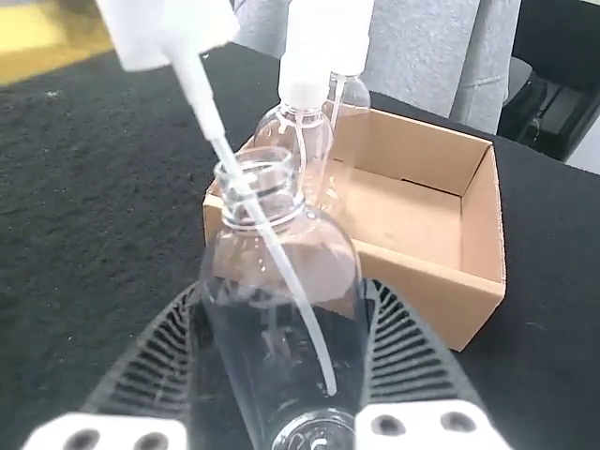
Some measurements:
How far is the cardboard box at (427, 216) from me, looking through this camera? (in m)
The depth of the cardboard box at (427, 216) is 0.307 m.

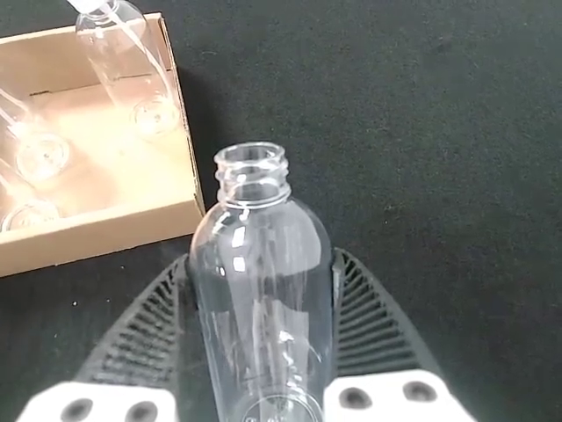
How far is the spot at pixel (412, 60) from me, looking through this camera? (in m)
The depth of the spot at pixel (412, 60) is 0.324 m.

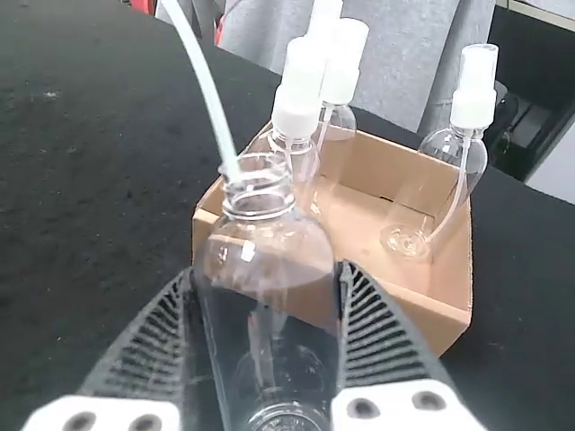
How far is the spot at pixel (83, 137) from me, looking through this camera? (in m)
The depth of the spot at pixel (83, 137) is 0.332 m.

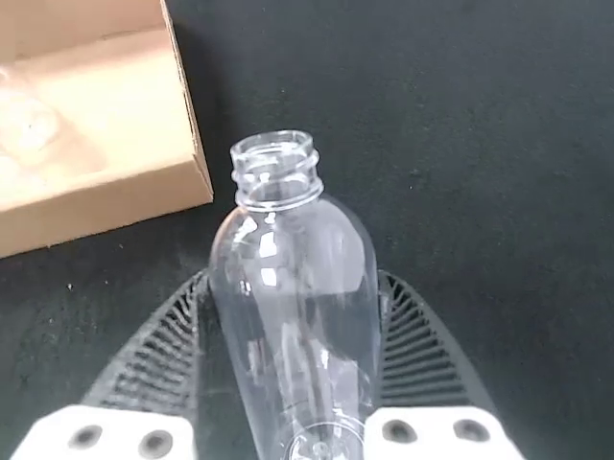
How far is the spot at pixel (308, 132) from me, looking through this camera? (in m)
The depth of the spot at pixel (308, 132) is 0.286 m.

